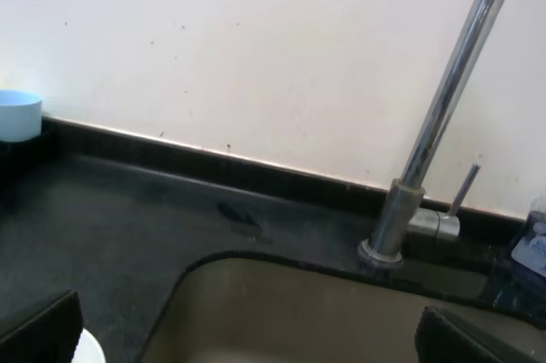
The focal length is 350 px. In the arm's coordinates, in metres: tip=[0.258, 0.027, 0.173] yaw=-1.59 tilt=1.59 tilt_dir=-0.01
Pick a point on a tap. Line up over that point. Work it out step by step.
Tap: at (431, 138)
Going straight down, the gripper lands: below the picture
Error right in the picture ≈ 0.179 m
Error up in the picture ≈ 0.266 m
Picture right, in the arm's axes = (cos(yaw), sin(yaw)) = (cos(-1.59), sin(-1.59)) = (-0.019, -1.000)
Picture up, in the arm's axes = (-sin(yaw), cos(yaw)) = (1.000, -0.019)
Move = error right × picture right + error up × picture up = 0.179 × (-0.019, -1.000) + 0.266 × (1.000, -0.019) = (0.263, -0.184) m
Goal = tip + move = (0.258, 0.027) + (0.263, -0.184) = (0.521, -0.157) m
Distance to move = √(0.263² + (-0.184)²) = 0.321 m
Lined up already (within 0.02 m)? 0.321 ≥ 0.02, so no
